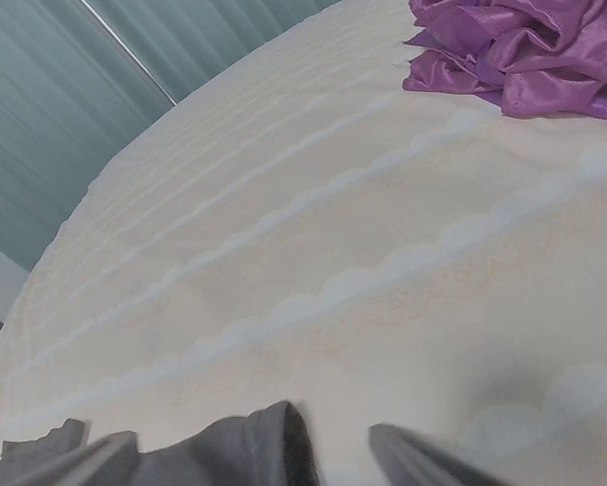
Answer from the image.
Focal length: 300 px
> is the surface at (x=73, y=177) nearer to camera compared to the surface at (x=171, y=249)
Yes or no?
no
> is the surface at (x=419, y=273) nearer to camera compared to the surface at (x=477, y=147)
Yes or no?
yes
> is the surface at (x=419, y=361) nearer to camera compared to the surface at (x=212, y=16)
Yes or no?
yes
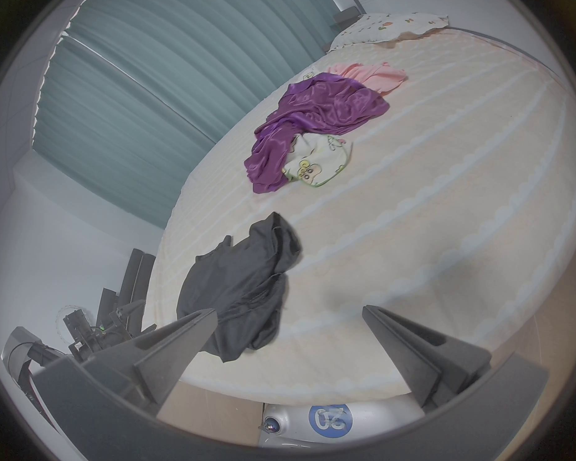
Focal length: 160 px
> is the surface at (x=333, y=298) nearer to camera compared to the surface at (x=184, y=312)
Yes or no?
yes
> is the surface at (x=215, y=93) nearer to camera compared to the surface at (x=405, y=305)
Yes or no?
no
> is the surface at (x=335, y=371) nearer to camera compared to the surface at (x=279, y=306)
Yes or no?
yes
